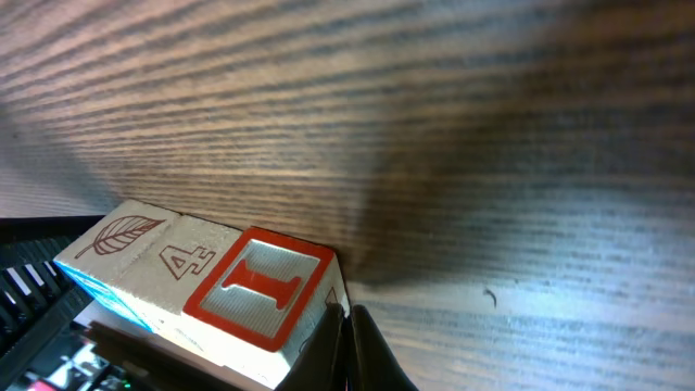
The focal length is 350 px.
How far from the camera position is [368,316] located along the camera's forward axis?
3.28 inches

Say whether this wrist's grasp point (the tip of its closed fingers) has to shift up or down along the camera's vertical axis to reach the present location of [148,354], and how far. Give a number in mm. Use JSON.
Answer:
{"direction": "down", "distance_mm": 134}

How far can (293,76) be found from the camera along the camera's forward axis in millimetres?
63

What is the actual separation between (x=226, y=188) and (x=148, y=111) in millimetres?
27

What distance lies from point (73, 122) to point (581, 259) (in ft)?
0.47

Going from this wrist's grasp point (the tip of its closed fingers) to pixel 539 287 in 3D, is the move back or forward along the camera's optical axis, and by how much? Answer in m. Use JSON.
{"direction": "back", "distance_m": 0.024}

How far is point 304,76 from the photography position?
62 mm

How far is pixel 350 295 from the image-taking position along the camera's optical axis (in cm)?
10.7

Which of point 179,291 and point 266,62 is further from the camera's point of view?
point 179,291

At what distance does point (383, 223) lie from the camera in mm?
79

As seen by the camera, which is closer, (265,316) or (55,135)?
(265,316)

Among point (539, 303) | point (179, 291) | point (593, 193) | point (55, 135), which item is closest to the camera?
point (593, 193)

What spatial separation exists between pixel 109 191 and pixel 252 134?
0.309 ft

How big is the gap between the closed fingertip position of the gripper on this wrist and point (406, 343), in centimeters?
2.9

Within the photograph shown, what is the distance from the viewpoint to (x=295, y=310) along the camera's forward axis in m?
0.08

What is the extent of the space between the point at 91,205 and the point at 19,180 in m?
0.06

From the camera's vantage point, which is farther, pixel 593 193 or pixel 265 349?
pixel 265 349

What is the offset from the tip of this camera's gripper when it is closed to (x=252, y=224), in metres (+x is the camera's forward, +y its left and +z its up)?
(0.009, 0.027, 0.026)

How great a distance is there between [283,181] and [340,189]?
0.01 meters

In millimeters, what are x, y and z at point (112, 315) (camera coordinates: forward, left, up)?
(347, 231, -121)

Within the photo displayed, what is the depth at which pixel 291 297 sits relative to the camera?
85mm

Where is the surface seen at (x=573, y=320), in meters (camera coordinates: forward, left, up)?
(0.073, -0.048, -0.026)

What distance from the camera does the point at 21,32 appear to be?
91 mm

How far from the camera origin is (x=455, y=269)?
0.08 meters

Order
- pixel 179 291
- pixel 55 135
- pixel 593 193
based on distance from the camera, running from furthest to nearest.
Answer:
pixel 55 135 → pixel 179 291 → pixel 593 193

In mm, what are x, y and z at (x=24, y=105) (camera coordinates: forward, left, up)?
(119, 109, 30)
